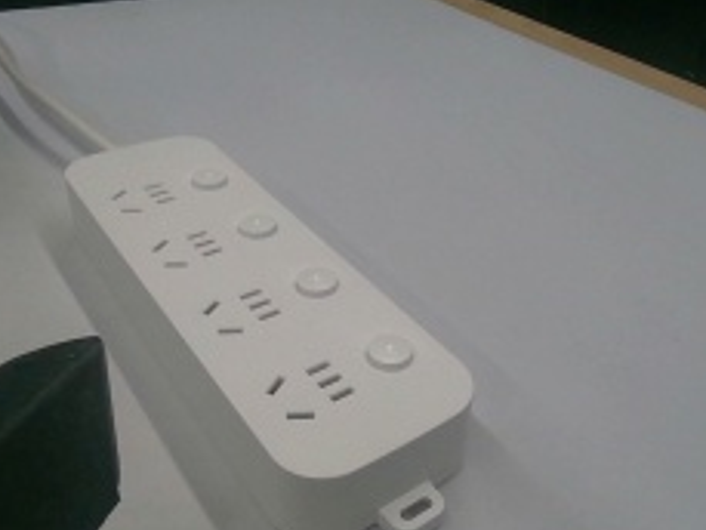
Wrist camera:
width of the power strip @ (328, 389)? Tell me briefly. The power strip @ (328, 389) measures 7.3 cm across.
What's the distance to the button @ (393, 352) from the camera position? Tell me briefly. The camera sees the button @ (393, 352) at a depth of 20.8 cm.
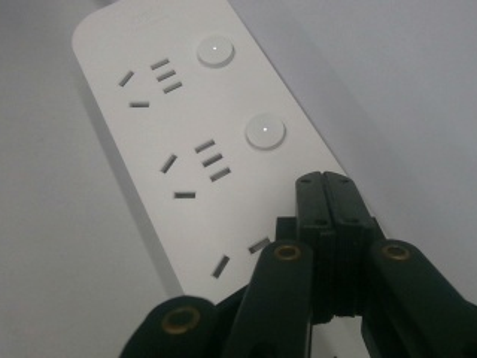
width of the button @ (216, 49)? Tell me briefly. The button @ (216, 49) measures 1.5 cm across.
What's the distance to the button @ (216, 49) from the camera position? Tell me briefly. The camera sees the button @ (216, 49) at a depth of 13.0 cm.
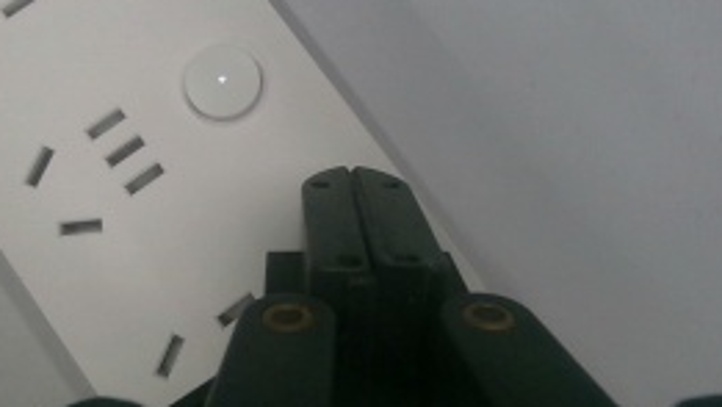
What's the distance to the power strip @ (128, 109) from the camera position? Tell me briefly. The camera sees the power strip @ (128, 109) at a depth of 11.1 cm.
